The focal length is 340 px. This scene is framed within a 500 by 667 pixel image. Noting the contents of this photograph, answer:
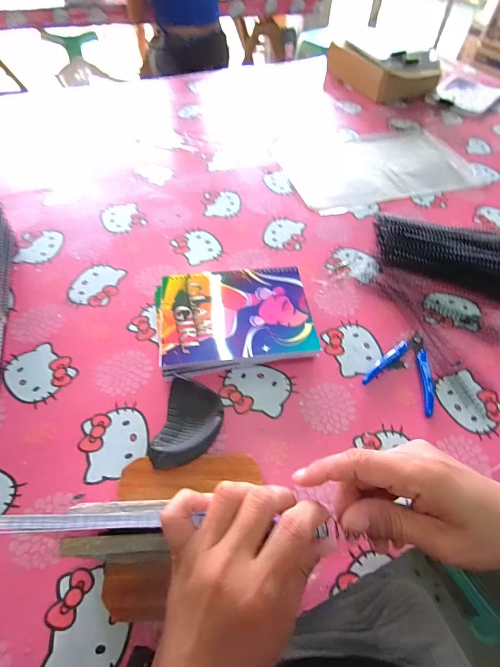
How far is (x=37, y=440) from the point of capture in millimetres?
381

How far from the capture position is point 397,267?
21.31 inches

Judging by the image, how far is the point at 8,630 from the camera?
11.33 inches

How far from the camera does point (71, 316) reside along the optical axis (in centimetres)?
48.2

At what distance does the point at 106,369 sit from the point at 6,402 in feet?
0.382

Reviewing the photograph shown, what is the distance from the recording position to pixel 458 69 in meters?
1.115

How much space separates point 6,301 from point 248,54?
218.8 centimetres

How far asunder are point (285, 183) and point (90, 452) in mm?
589

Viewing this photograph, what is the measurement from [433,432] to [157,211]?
0.558 meters

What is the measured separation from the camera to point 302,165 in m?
0.731

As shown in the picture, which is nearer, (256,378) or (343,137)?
(256,378)

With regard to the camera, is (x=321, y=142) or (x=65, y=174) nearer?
(x=65, y=174)

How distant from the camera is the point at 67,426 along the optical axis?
15.36 inches

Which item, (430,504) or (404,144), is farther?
(404,144)

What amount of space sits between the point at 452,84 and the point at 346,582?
1.269 m

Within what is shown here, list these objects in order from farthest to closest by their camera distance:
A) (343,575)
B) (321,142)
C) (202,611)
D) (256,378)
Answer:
(321,142) → (256,378) → (343,575) → (202,611)

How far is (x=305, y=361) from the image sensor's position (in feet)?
1.485

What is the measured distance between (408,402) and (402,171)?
537 millimetres

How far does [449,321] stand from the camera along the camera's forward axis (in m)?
0.493

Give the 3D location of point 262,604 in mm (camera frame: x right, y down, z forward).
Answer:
(6, 131, 165)

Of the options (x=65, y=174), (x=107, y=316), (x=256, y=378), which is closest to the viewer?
(x=256, y=378)

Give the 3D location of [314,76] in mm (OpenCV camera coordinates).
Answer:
(203, -811, 1077)

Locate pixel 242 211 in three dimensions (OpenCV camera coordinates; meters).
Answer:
(-0.014, -0.225, 0.632)
